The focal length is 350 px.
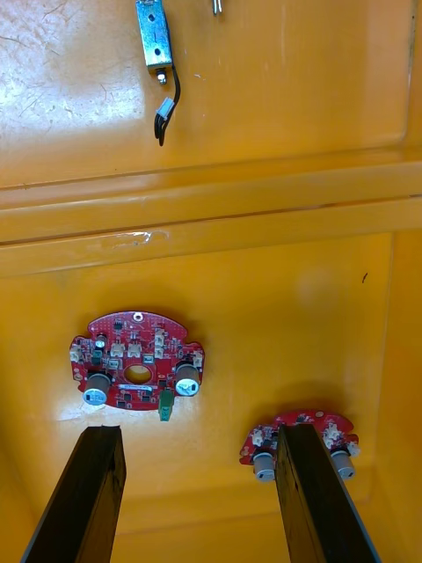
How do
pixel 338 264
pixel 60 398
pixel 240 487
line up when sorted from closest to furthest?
1. pixel 338 264
2. pixel 60 398
3. pixel 240 487

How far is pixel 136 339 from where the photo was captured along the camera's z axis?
23.1 centimetres

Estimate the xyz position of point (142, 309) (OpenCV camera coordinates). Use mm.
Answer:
(-41, 25, 238)

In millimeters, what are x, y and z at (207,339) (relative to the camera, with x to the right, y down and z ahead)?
(4, 48, 248)

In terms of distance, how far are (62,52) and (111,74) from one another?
0.027 meters

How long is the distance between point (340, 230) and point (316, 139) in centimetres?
7.7

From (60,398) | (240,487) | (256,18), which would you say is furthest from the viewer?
(240,487)

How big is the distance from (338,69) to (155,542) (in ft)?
1.290

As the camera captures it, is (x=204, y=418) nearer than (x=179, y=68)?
No

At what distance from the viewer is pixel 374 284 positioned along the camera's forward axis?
0.794 feet

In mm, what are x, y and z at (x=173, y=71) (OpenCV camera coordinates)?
(-16, -109, 186)

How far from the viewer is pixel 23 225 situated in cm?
15.2

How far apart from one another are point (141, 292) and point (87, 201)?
0.311ft

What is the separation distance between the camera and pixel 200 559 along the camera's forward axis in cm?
29.5

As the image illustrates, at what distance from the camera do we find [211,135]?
8.01 inches

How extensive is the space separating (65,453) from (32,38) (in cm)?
28.8

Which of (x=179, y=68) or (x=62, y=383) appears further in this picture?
(x=62, y=383)

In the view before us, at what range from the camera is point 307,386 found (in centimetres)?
26.6

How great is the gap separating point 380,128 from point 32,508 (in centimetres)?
39.7

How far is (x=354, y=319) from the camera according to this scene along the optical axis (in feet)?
0.820

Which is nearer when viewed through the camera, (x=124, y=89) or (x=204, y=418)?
(x=124, y=89)

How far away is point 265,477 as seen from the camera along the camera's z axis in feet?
0.869

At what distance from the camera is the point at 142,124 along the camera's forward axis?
200mm
